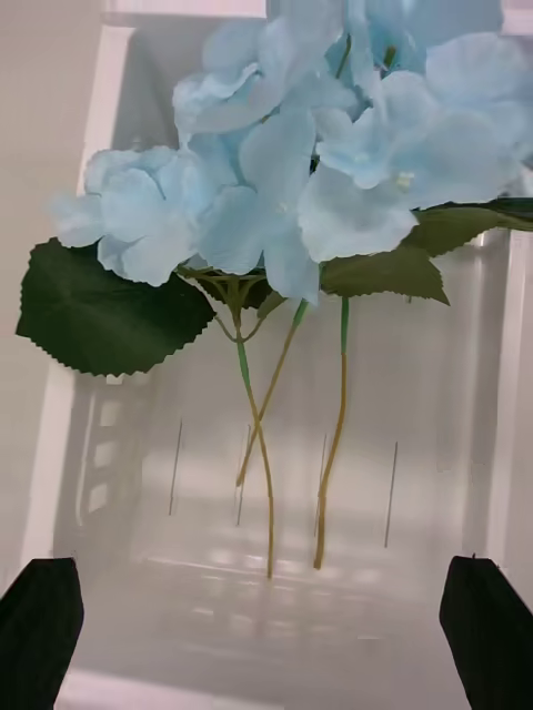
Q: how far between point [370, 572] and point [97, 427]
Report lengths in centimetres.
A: 21.3
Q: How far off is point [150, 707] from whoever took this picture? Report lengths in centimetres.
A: 20.4
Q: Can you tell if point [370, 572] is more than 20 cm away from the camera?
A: Yes.
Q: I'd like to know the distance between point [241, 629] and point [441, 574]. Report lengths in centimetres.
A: 14.9
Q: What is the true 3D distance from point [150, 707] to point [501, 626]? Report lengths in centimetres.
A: 19.4
